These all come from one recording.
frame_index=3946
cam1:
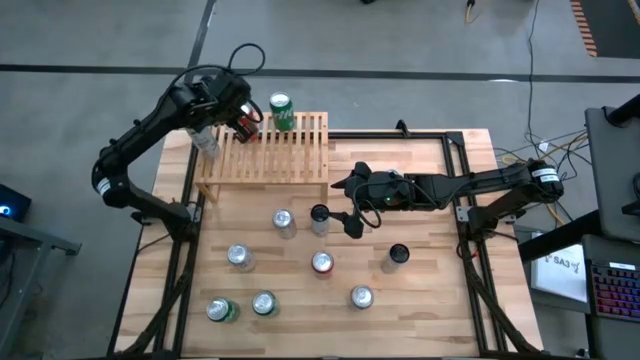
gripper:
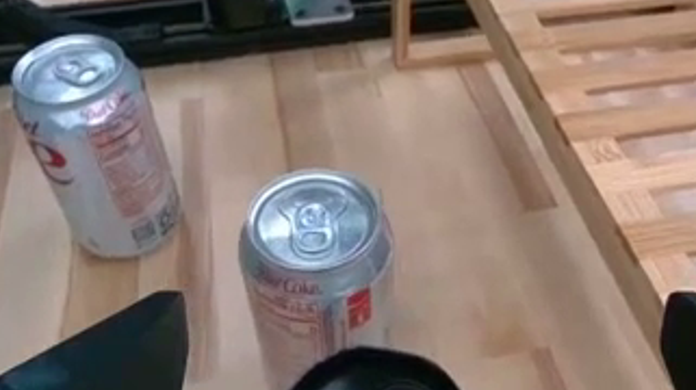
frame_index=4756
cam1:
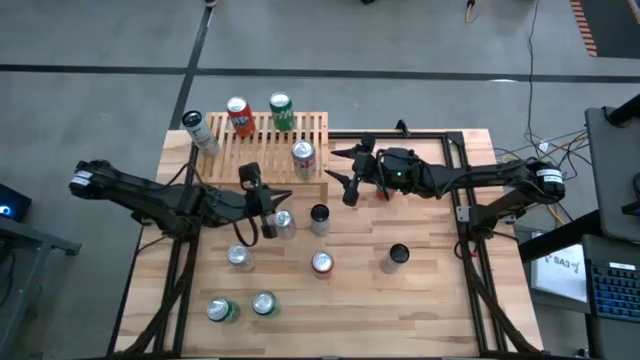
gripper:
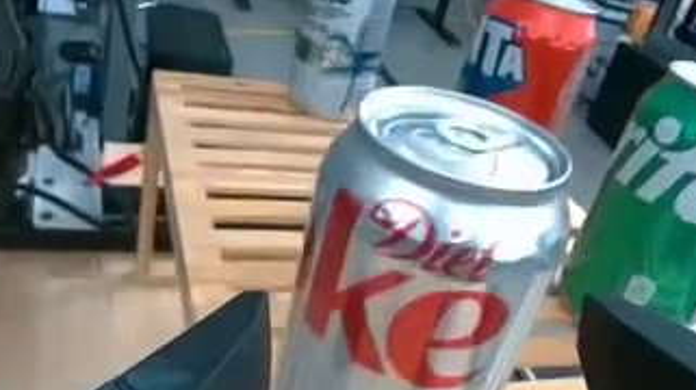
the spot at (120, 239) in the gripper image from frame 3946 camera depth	41.0cm
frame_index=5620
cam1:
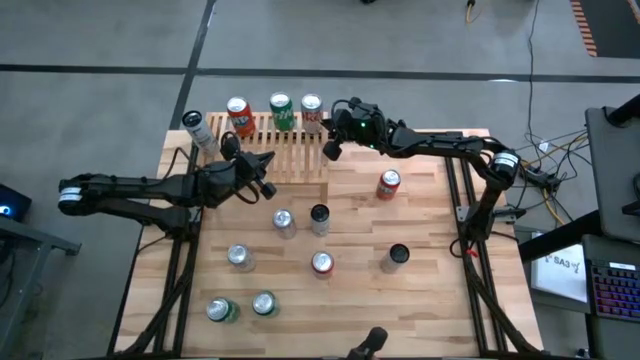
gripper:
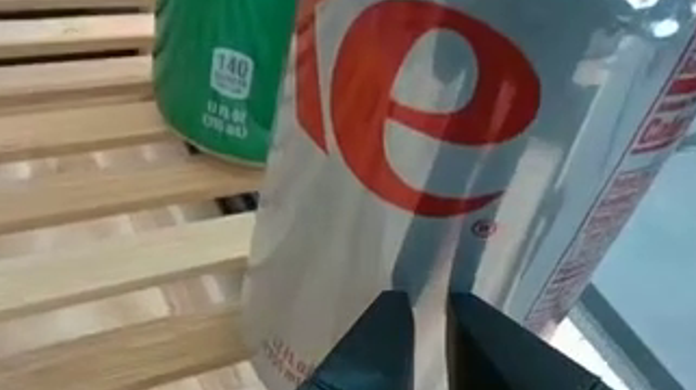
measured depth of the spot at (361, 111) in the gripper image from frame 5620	10.1cm
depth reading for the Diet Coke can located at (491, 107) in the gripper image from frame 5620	9.1cm
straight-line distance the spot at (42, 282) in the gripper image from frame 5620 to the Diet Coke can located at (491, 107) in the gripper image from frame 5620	11.8cm
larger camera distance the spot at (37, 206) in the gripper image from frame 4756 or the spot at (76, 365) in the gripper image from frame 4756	the spot at (37, 206) in the gripper image from frame 4756
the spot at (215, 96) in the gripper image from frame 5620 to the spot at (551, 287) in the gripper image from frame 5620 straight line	10.9cm
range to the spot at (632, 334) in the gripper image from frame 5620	161.4cm
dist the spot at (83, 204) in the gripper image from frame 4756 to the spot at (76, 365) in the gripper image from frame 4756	15.9cm
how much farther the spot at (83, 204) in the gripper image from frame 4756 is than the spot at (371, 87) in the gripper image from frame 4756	10.9cm
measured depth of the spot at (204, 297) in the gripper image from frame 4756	28.9cm
